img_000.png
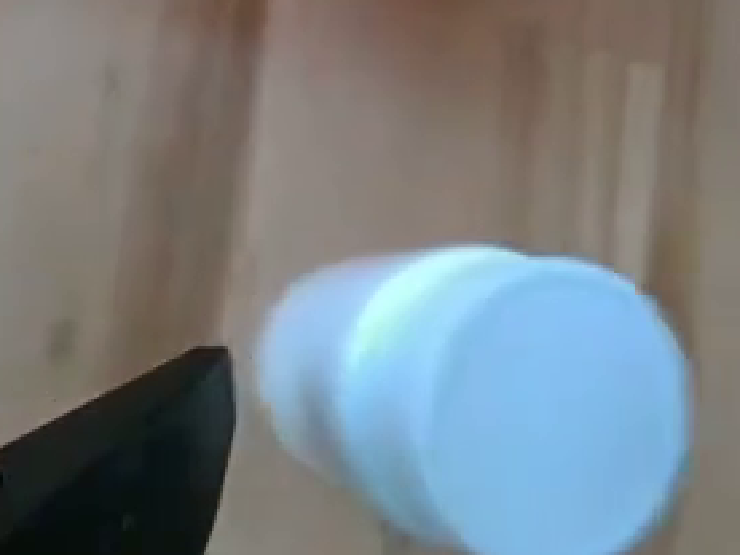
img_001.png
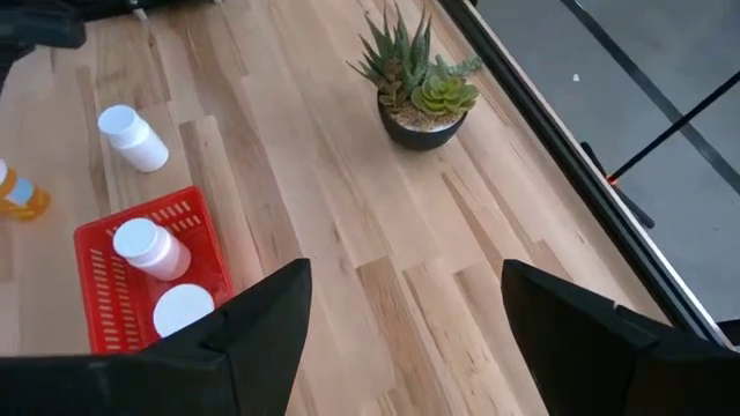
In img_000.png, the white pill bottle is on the right.
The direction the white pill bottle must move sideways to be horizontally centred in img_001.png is right.
